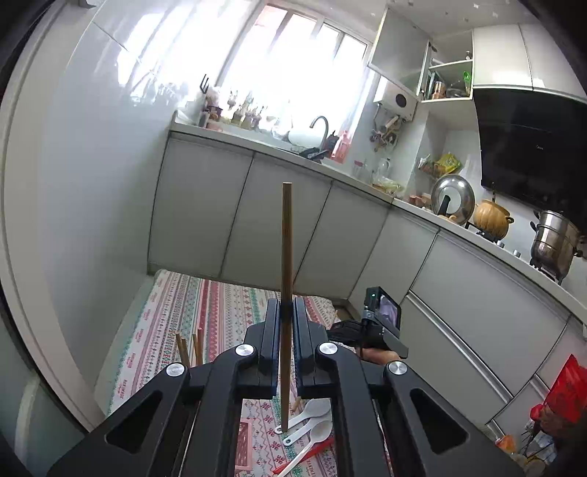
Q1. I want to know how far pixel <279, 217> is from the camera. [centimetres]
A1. 108.7

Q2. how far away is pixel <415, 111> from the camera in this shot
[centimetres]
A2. 136.6

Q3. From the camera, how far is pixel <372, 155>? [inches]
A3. 63.4

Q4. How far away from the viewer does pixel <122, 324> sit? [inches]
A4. 27.6

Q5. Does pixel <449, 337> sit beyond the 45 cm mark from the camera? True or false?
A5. true

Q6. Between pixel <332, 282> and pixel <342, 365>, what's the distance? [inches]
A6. 51.1

